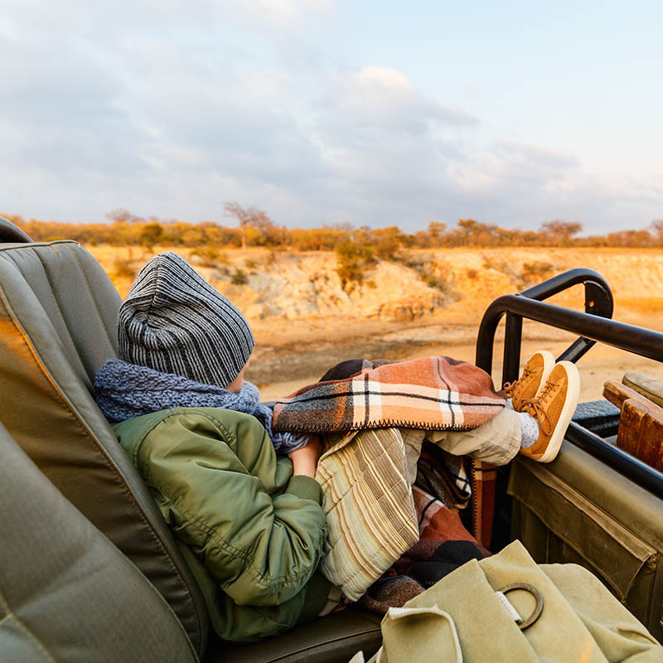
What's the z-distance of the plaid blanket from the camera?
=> Approximately 122.8 centimetres.
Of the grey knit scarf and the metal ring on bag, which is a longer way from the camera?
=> The grey knit scarf.
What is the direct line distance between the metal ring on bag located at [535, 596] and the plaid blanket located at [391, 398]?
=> Approximately 44.3 centimetres.
